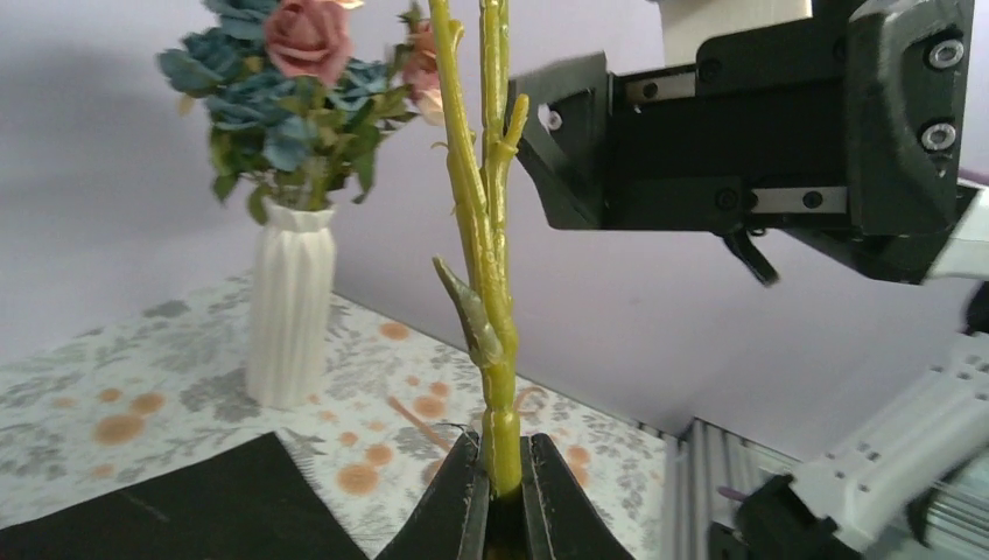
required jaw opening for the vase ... 3.1 inches
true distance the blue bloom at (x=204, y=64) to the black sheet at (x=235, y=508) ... 14.8 inches
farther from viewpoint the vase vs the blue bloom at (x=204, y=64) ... The vase
